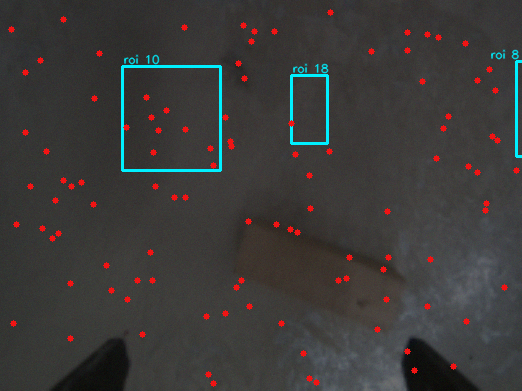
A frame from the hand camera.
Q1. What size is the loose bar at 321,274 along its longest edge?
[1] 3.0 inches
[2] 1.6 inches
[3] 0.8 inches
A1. 1

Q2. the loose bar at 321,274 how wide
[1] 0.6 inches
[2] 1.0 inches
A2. 2

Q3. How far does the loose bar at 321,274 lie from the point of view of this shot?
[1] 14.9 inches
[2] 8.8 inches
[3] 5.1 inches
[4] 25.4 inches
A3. 3

